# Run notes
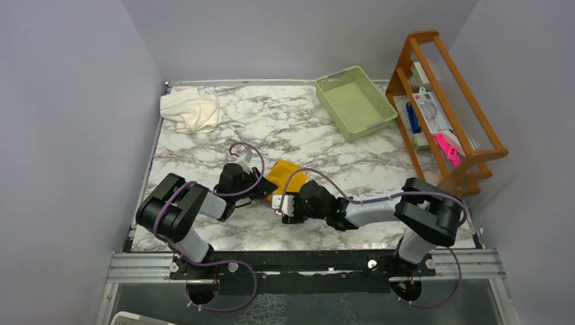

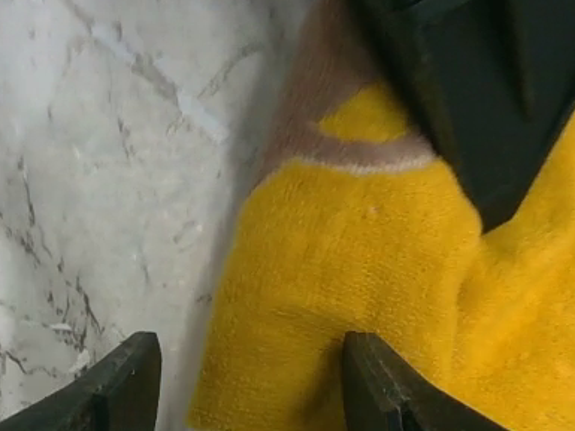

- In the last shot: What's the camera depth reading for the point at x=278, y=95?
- Maybe 0.187 m.
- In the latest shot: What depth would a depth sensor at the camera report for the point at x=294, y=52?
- Around 0.179 m.
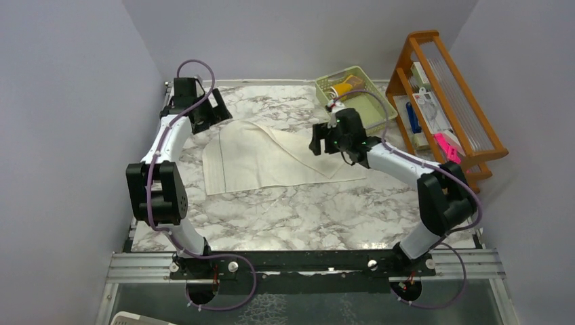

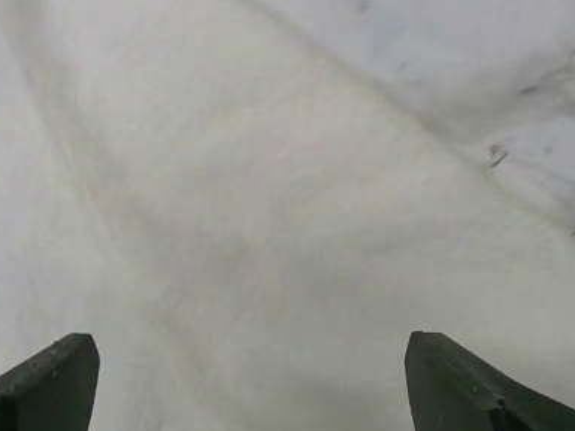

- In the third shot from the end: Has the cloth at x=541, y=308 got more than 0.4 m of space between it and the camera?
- No
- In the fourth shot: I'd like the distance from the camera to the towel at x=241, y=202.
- Its depth is about 0.251 m.
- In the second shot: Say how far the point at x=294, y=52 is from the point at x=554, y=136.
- 0.072 m or so.
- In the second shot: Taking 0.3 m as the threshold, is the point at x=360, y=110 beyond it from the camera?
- No
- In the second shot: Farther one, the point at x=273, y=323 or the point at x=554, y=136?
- The point at x=554, y=136, by depth.
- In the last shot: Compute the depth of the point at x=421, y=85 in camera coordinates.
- About 0.240 m from the camera.
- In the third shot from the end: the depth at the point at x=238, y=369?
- Its depth is about 0.146 m.
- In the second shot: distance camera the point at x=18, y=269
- 0.157 m from the camera.
